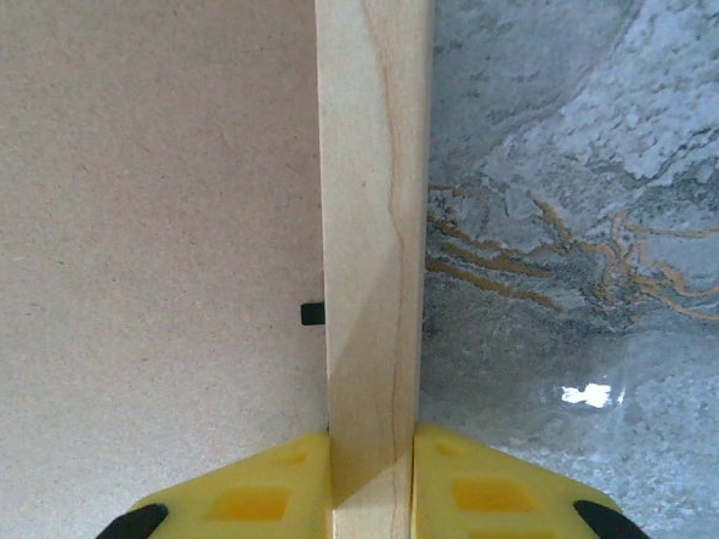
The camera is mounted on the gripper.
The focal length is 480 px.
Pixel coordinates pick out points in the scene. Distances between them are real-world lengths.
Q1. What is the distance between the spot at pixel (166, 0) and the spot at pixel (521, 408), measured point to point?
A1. ~10.0 centimetres

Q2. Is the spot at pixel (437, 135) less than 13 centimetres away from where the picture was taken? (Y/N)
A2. Y

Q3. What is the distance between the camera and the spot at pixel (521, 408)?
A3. ~9.3 centimetres

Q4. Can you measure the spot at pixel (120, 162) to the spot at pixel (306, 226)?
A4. ~3.9 centimetres

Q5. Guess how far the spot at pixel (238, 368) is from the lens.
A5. ~10.3 centimetres

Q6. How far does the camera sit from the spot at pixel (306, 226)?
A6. ~9.1 centimetres

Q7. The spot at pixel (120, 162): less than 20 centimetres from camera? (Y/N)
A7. Y

